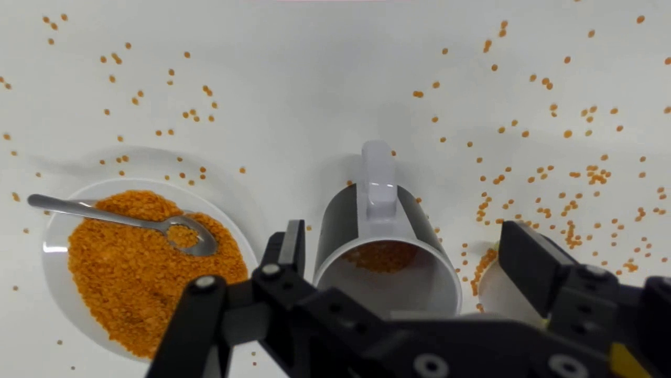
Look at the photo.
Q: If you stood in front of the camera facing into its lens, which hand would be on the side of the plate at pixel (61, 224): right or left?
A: Right.
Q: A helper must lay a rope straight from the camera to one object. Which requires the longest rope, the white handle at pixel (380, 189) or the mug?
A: The mug.
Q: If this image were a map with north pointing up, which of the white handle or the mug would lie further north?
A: The white handle.
